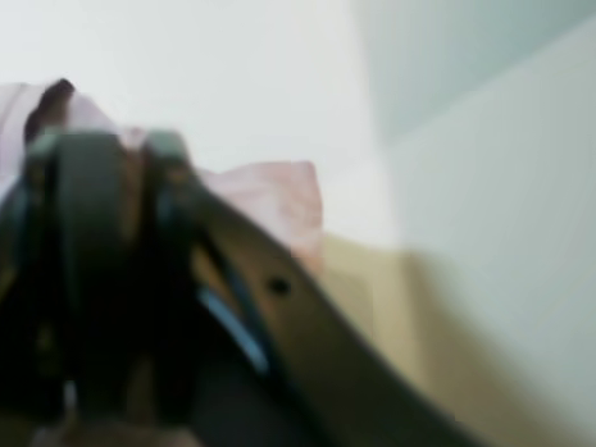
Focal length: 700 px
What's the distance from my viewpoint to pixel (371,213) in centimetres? 29.3
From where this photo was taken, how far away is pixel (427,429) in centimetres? 6.6
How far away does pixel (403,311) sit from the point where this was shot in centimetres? 27.6
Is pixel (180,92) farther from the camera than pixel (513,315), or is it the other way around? pixel (180,92)
